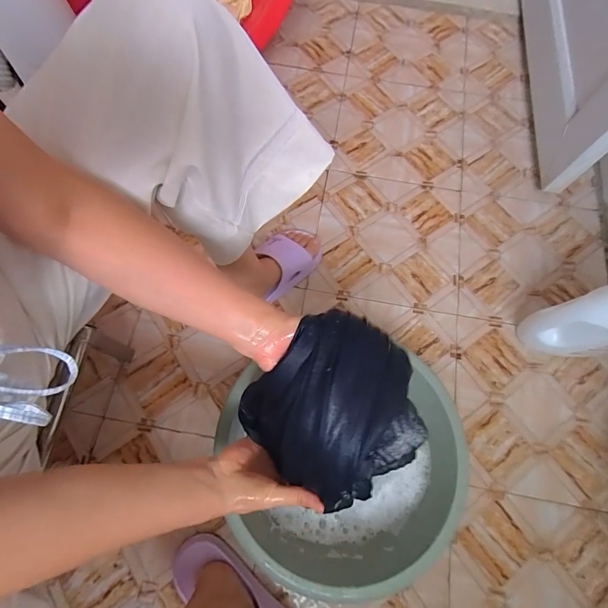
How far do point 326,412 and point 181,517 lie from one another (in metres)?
0.169

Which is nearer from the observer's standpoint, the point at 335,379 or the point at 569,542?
the point at 335,379

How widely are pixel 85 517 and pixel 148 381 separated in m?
0.367

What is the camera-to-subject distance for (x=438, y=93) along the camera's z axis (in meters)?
0.883

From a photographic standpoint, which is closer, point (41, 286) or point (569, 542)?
point (41, 286)

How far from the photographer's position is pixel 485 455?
0.603m

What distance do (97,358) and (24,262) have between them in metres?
0.326

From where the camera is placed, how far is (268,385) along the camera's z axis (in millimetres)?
383

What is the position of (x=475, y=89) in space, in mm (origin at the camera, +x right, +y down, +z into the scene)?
(425, -532, 884)

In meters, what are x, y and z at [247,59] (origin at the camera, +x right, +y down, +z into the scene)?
(-0.054, -0.232, 0.338)

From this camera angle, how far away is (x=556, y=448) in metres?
0.610

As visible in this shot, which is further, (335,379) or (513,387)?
(513,387)

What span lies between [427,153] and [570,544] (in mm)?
782

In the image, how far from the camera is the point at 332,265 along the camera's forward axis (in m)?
0.729

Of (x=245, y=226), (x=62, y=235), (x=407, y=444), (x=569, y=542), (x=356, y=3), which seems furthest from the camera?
(x=356, y=3)

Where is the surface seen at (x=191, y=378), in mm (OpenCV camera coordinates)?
(-201, 133, 637)

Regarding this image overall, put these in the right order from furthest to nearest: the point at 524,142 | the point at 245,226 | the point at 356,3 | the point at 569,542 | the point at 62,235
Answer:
the point at 356,3 → the point at 524,142 → the point at 569,542 → the point at 245,226 → the point at 62,235

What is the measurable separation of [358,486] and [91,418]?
0.500m

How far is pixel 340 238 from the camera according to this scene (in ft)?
2.447

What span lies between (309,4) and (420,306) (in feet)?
2.841

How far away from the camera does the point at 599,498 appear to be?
58.4 centimetres

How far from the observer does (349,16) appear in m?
0.960

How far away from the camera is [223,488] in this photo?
365 millimetres
